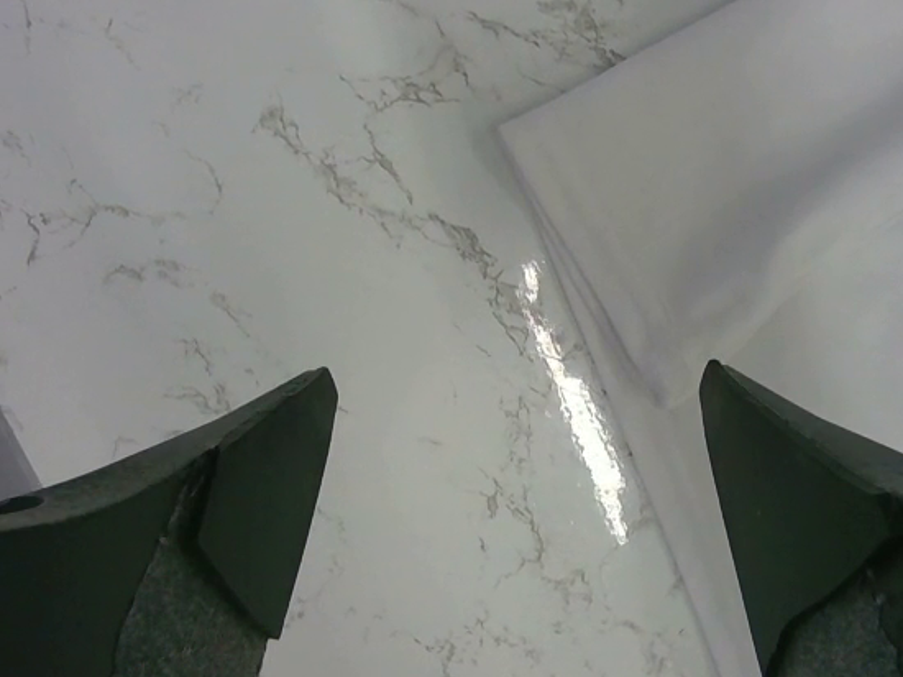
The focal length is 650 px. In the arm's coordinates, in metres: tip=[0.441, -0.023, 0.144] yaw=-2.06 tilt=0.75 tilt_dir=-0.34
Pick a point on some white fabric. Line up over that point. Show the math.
White fabric: pixel (792, 196)
Going straight down, the gripper lands at: (561, 302)
Gap right in the image ≈ 0.093 m
Gap up in the image ≈ 0.044 m
Image right, in the arm's axes = (cos(yaw), sin(yaw)) = (cos(-2.06), sin(-2.06)) = (-0.470, -0.883)
Image up, in the arm's axes = (-sin(yaw), cos(yaw)) = (0.883, -0.470)
Move = gap right × image right + gap up × image up = 0.093 × (-0.470, -0.883) + 0.044 × (0.883, -0.470) = (-0.005, -0.103) m
Goal = tip + move = (0.441, -0.023) + (-0.005, -0.103) = (0.436, -0.126) m
Length of the move = √((-0.005)² + (-0.103)²) = 0.103 m
Lined up before moving (within 0.02 m)? 0.103 ≥ 0.02, so no
